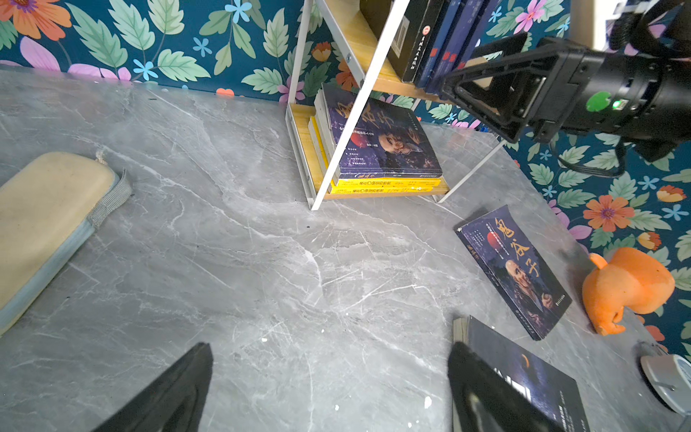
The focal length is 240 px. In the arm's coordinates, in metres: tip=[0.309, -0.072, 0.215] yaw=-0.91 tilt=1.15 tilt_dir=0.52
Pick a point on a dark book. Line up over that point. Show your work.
Dark book: at (414, 35)
Going straight down, the gripper lands at: (265, 397)
Error right in the image: about 0.059 m
Error up in the image: about 0.227 m
Image right, in the arm's axes = (cos(yaw), sin(yaw)) = (cos(-0.91), sin(-0.91)) = (0.614, -0.790)
Image up, in the arm's axes = (-sin(yaw), cos(yaw)) = (0.790, 0.614)
Move = error right * image right + error up * image up = 0.059 * (0.614, -0.790) + 0.227 * (0.790, 0.614) = (0.216, 0.093) m
New position = tip + move = (0.309, -0.072) + (0.216, 0.093) = (0.525, 0.021) m
Length of the move = sqrt(0.216^2 + 0.093^2) = 0.235 m
Lined up before moving (within 0.02 m)? 0.235 >= 0.02, so no
